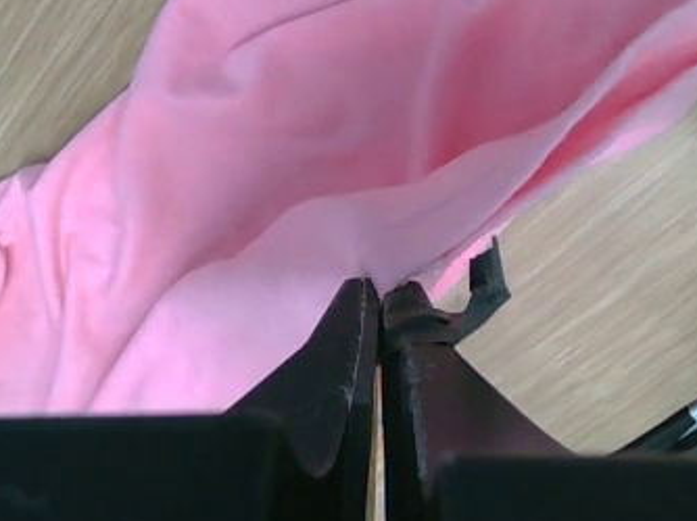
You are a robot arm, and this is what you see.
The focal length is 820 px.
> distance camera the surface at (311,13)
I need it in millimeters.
346 mm
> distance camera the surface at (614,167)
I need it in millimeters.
347 mm
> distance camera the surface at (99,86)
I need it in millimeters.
388 mm
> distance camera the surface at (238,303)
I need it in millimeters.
387 mm
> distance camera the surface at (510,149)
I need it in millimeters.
334 mm
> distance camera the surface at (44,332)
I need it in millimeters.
464 mm
